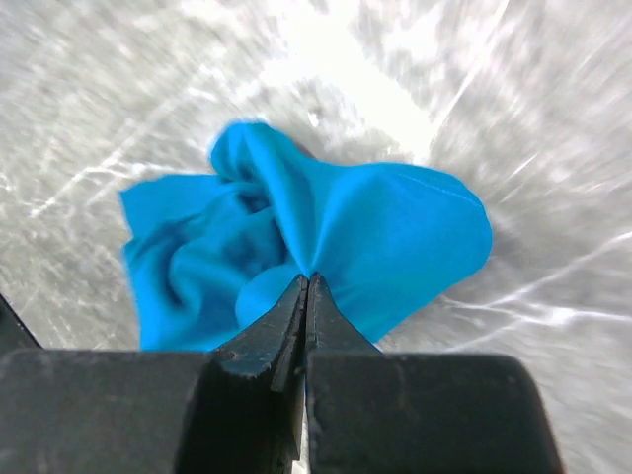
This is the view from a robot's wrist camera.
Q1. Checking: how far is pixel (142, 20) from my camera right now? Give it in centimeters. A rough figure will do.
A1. 35 cm.

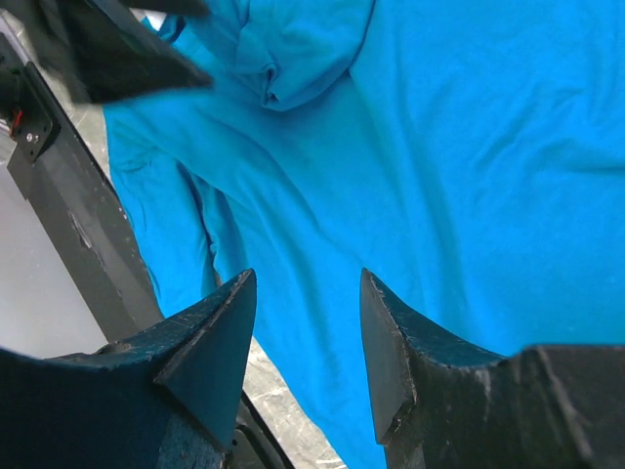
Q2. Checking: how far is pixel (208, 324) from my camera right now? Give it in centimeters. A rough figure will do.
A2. 9 cm.

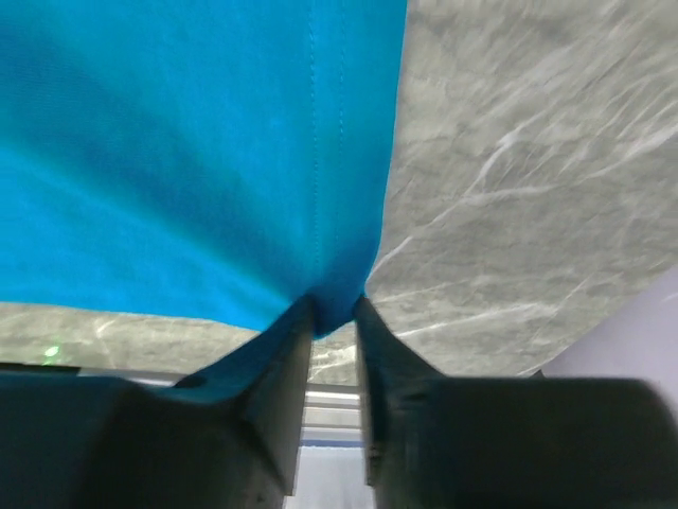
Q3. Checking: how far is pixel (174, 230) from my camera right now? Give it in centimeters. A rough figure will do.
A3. 13 cm.

